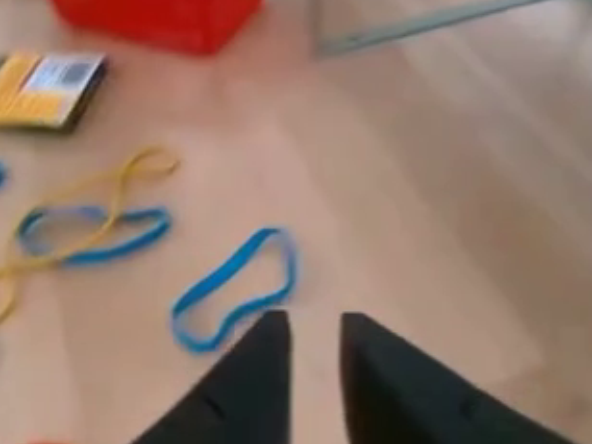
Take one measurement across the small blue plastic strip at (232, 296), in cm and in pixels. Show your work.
True size ≈ 7.1 cm
Opposite edges: (181, 341), (295, 244)
Apparent size = sqrt((295 - 181)^2 + (341 - 244)^2) = 150 px
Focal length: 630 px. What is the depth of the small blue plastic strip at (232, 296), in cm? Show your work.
Depth = focal length * true size / apparent size = 630 * 7.1 / 150 = 29.8 cm
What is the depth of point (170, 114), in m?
0.373
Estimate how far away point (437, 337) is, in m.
0.262
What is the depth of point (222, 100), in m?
0.379
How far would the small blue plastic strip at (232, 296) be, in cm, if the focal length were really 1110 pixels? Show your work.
Depth = focal length * true size / apparent size = 1110 * 7.1 / 150 = 52.5 cm
